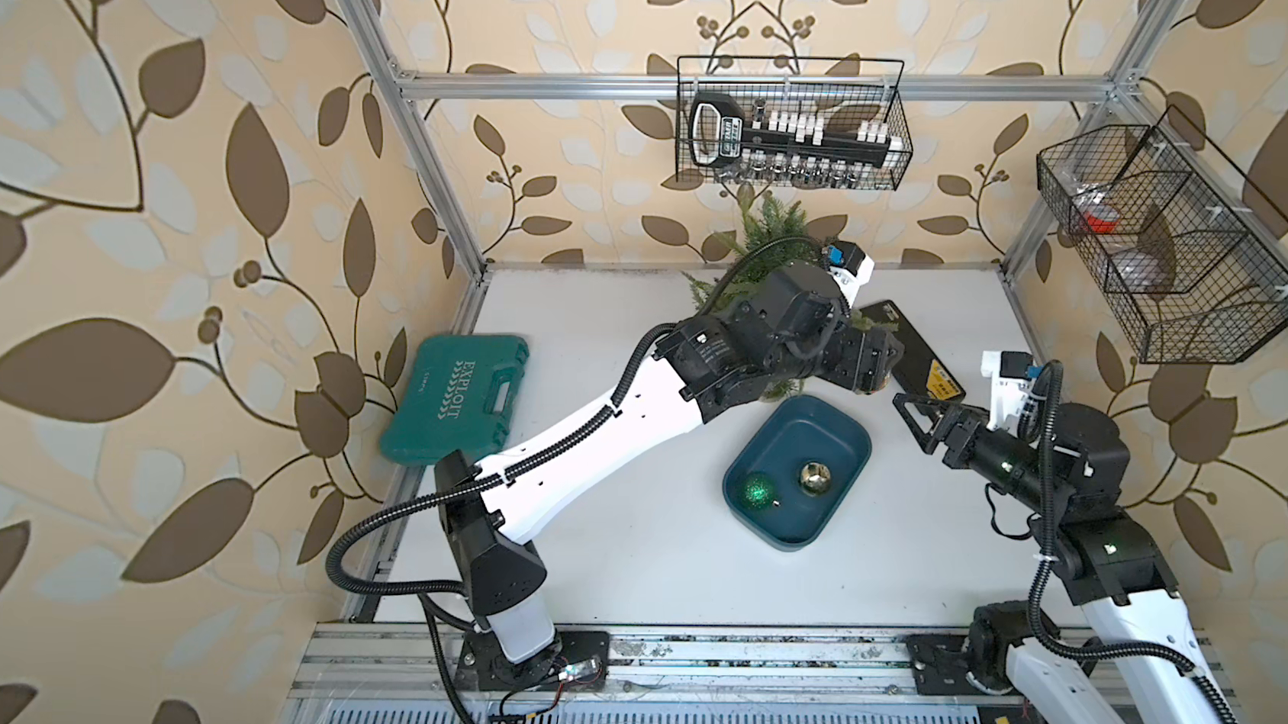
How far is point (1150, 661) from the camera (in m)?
0.45
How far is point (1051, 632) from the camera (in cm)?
64.4
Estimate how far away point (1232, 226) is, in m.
0.70
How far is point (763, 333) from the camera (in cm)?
49.6
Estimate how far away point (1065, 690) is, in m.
0.58
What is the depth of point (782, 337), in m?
0.49
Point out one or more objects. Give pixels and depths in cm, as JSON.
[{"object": "green glitter bauble ornament", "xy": [758, 491], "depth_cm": 86.1}, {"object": "red item in basket", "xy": [1094, 225], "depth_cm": 83.4}, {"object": "black socket tool set", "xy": [726, 132], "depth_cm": 85.9}]
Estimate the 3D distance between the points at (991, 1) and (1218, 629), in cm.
95.5
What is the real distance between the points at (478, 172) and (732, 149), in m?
0.53
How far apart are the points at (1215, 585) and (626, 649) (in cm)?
80.9
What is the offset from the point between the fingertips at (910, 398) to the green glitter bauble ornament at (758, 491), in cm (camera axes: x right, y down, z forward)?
-17.9, 16.3, 15.3
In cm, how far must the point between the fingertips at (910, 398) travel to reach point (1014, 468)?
14.7
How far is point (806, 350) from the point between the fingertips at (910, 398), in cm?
23.8
